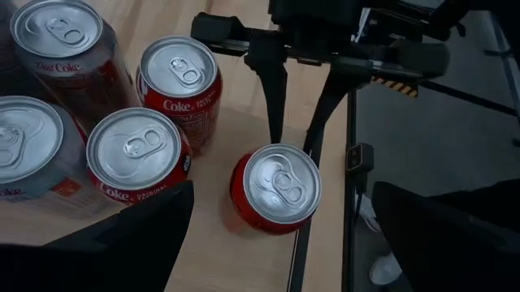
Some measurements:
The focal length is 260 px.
the red can @ (x=275, y=185) - width: 0.06 meters.
distance between the silver-topped can @ (x=67, y=49) and the red can @ (x=275, y=185): 0.17 meters.
